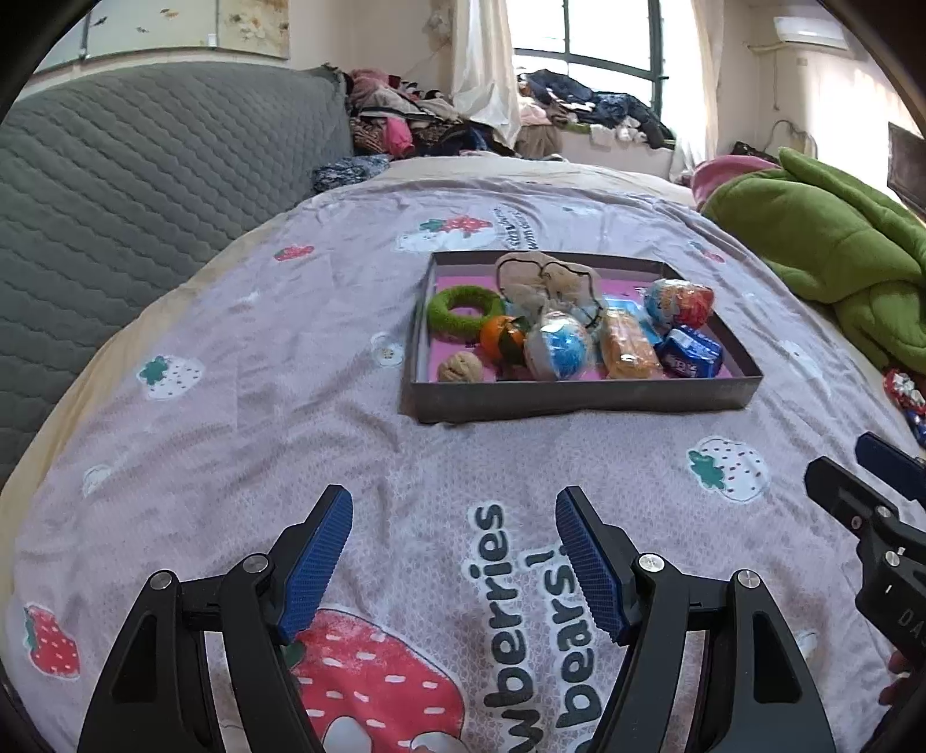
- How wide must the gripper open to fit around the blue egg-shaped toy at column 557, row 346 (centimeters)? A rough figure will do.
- I'd say 4 centimeters.
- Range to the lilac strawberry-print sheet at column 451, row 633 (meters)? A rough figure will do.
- About 0.14 meters from the camera.
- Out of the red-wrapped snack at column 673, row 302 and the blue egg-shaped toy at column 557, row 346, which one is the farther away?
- My answer is the red-wrapped snack.
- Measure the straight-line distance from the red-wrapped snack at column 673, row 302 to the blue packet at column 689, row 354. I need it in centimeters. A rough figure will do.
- roughly 7 centimeters
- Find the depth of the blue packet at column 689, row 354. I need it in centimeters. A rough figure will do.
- The blue packet at column 689, row 354 sits about 25 centimeters away.
